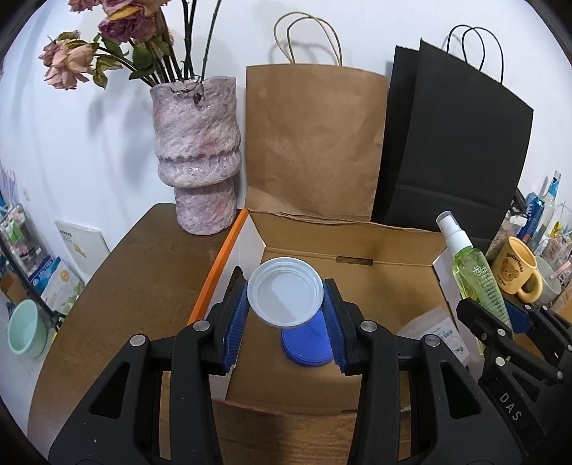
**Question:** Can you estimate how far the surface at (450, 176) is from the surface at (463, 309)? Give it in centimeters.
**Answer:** 20.3

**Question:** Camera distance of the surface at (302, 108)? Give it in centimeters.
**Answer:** 26.5

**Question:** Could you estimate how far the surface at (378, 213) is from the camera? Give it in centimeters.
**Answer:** 30.4

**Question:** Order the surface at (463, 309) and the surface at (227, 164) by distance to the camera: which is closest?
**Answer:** surface at (463, 309)

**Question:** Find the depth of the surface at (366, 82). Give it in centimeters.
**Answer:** 23.0

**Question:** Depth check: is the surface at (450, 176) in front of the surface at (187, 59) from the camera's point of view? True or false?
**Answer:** false

